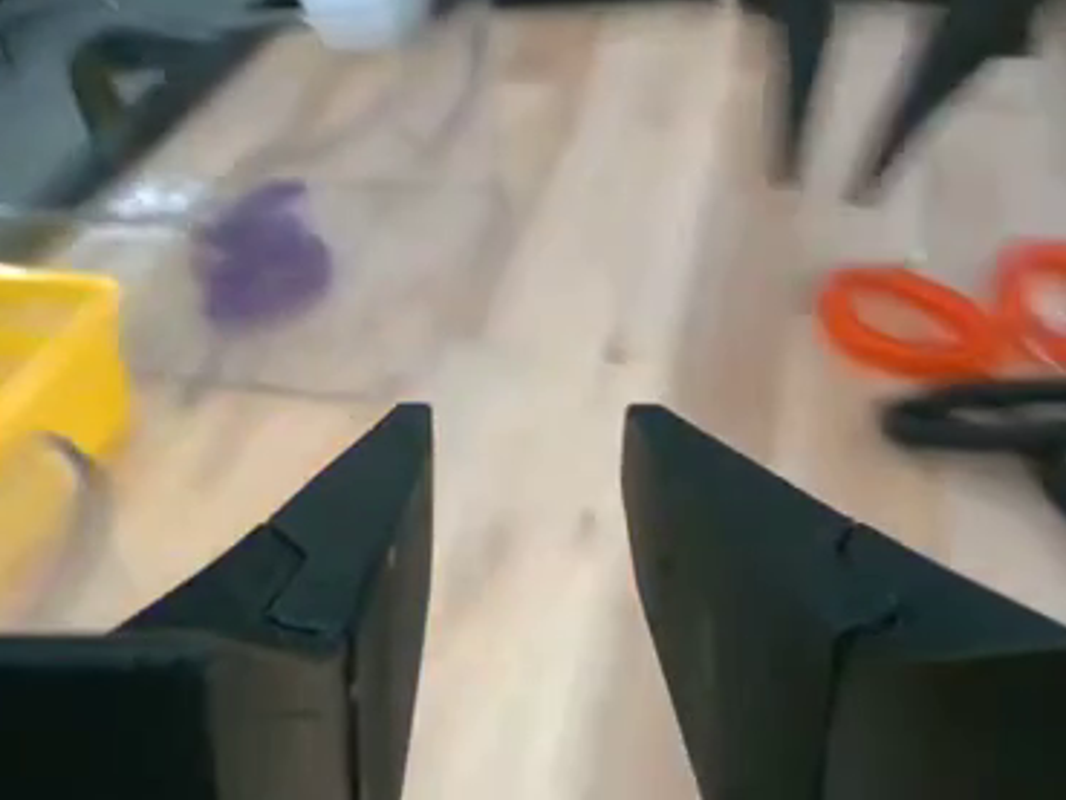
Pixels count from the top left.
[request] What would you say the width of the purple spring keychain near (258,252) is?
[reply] 5.5cm
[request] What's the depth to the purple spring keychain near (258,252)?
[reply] 41.5cm
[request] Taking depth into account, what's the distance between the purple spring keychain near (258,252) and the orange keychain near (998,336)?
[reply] 28.8cm
